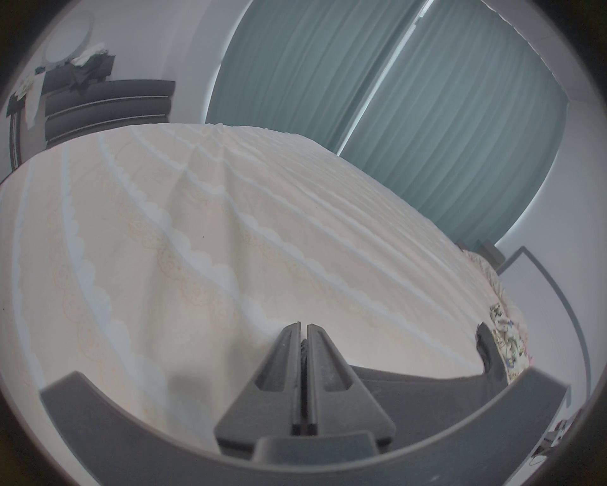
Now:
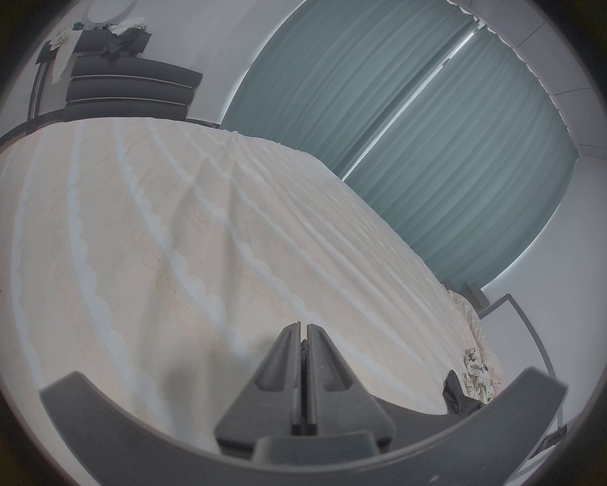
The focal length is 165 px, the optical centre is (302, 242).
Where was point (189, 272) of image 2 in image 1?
[192, 247]
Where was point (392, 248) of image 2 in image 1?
[400, 212]
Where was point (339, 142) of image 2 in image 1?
[326, 118]
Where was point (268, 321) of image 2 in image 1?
[286, 286]
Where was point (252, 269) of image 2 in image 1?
[260, 237]
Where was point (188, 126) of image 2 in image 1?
[172, 126]
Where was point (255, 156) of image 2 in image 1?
[245, 141]
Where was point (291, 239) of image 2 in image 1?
[296, 207]
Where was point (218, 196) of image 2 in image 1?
[213, 177]
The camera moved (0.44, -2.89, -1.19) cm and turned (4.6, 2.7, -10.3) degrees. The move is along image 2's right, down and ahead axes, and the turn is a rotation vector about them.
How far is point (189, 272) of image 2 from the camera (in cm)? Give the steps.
In image 1: (192, 247)
Lens distortion: too large to triangulate
Depth by eye ~ 12.4 cm
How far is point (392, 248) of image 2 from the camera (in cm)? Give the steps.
In image 1: (400, 212)
Lens distortion: too large to triangulate
Depth by eye ~ 62.0 cm
